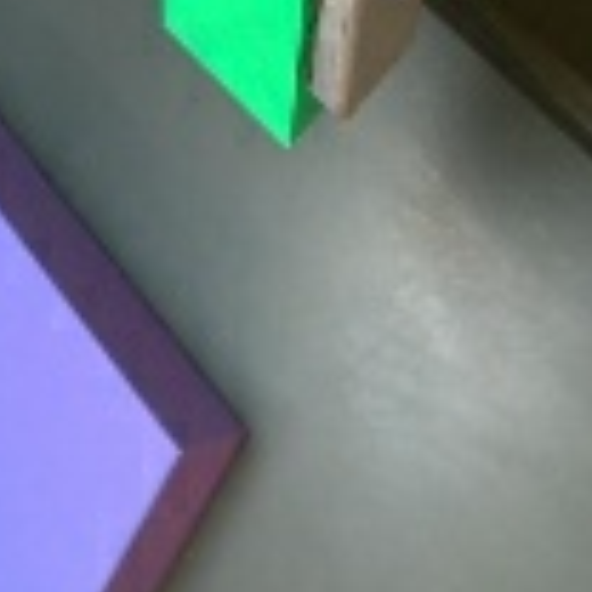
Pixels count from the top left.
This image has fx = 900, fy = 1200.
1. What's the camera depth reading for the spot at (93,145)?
Approximately 32.7 cm.
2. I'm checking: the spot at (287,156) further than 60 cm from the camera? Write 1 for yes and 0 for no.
0
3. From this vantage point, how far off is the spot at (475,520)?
Approximately 28.2 cm.
